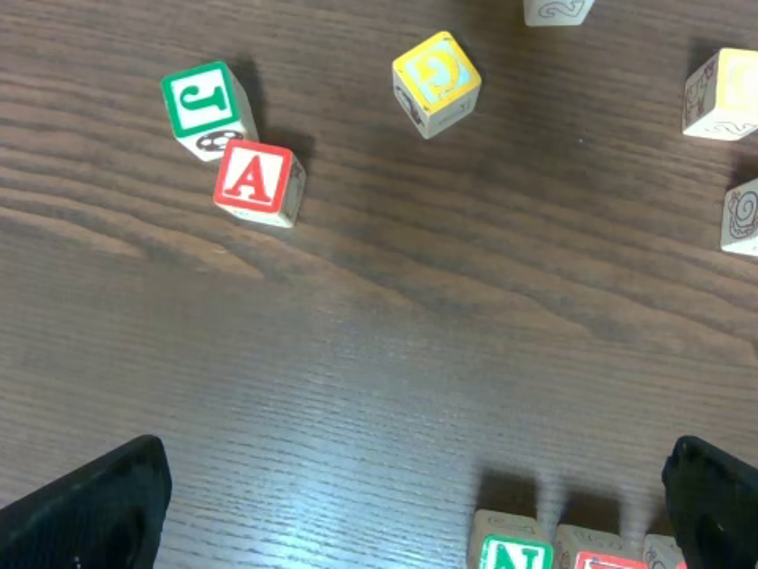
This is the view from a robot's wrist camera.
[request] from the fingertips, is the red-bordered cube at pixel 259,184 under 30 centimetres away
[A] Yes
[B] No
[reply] [A] Yes
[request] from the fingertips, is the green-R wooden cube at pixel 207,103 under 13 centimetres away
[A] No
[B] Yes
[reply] [A] No
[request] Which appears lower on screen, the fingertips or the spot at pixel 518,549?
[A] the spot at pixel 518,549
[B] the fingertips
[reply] [A] the spot at pixel 518,549
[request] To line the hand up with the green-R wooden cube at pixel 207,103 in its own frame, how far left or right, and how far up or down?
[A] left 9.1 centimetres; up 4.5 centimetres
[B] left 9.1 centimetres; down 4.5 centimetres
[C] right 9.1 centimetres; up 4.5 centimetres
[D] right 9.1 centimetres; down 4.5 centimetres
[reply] [A] left 9.1 centimetres; up 4.5 centimetres
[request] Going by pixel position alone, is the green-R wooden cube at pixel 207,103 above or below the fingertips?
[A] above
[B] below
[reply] [A] above
